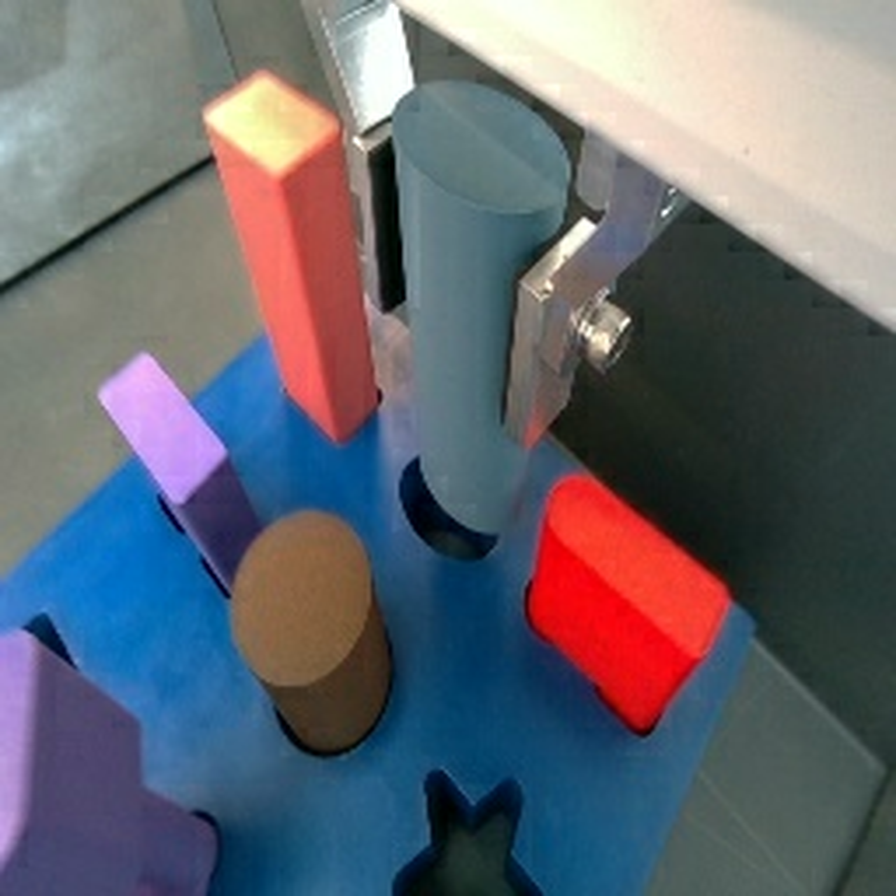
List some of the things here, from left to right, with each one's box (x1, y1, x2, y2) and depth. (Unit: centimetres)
1. blue shape sorting board: [0, 340, 752, 896], 18.9 cm
2. purple block: [0, 630, 217, 896], 9.8 cm
3. purple block: [98, 354, 259, 588], 17.4 cm
4. orange rectangular block: [203, 74, 378, 441], 15.9 cm
5. brown cylinder: [231, 511, 392, 752], 15.0 cm
6. red block: [528, 476, 732, 735], 15.2 cm

